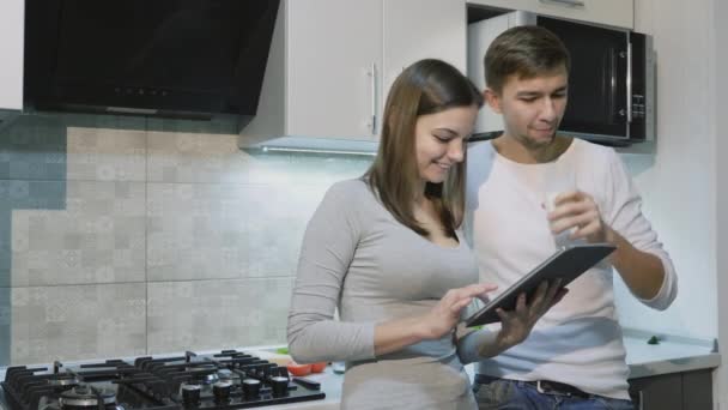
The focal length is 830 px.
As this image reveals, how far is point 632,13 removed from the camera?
2701 mm

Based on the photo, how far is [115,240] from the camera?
87.5 inches

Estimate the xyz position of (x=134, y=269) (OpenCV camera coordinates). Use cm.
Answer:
(-62, 17, 224)

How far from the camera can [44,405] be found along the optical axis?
1.60 m

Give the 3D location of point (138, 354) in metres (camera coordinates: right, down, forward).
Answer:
(-0.61, 0.41, 2.26)

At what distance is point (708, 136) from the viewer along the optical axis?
255 centimetres

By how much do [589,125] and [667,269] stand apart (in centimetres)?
113

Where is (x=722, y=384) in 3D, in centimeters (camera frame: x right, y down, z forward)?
(106, 53, 246)

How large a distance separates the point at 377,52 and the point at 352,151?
33cm

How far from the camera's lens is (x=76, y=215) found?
7.14 ft

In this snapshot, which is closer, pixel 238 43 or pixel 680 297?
pixel 238 43

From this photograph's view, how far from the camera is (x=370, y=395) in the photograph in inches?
49.4

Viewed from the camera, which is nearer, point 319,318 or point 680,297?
point 319,318

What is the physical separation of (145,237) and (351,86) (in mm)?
694

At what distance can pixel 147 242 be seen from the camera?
2262 mm

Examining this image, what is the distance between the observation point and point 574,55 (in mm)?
2512

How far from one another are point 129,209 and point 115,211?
0.04 meters

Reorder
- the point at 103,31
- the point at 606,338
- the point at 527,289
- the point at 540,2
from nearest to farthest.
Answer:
the point at 527,289
the point at 606,338
the point at 103,31
the point at 540,2

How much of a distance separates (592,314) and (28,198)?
1425 millimetres

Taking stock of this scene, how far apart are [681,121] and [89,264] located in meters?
1.85

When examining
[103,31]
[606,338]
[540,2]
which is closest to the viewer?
[606,338]

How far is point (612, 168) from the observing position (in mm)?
1537

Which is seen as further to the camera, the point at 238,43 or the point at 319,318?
the point at 238,43
